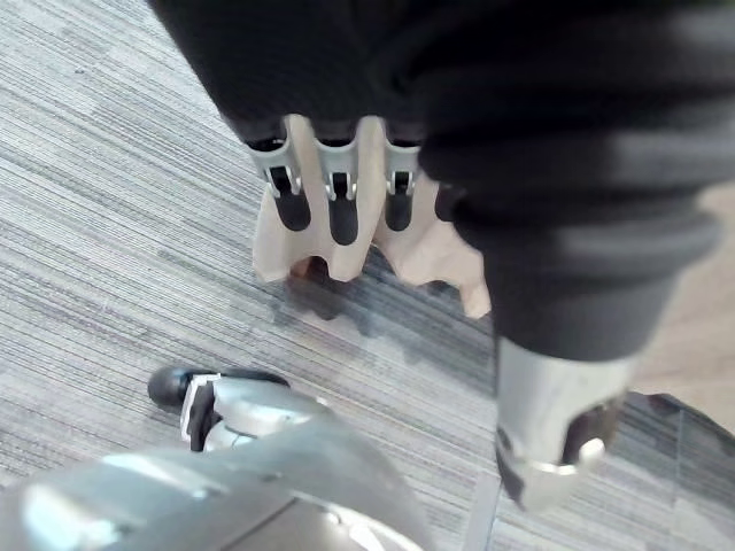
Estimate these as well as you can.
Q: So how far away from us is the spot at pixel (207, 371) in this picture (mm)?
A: Roughly 527 mm from the viewpoint.
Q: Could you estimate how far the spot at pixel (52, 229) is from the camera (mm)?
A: Depth: 513 mm.
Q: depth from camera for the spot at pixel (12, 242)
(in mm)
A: 492 mm or so.
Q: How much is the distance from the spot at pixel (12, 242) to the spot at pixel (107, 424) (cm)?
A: Close to 29.6 cm.
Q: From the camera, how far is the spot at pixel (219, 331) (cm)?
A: About 54.8 cm.
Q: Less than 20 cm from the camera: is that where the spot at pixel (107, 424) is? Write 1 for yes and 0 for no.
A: 0
